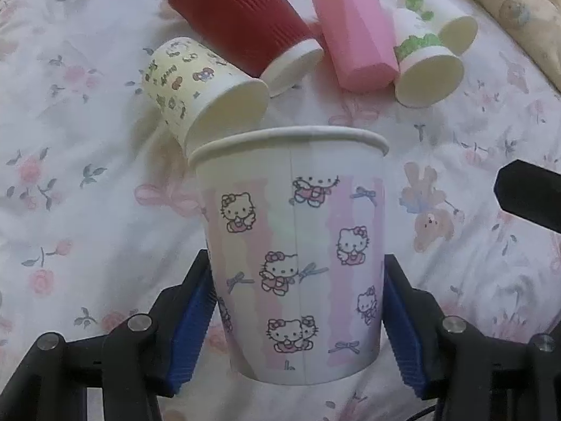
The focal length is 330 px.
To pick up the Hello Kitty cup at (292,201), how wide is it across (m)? 0.051 m
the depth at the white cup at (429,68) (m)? 0.260 m
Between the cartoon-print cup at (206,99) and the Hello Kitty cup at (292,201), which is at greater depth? The cartoon-print cup
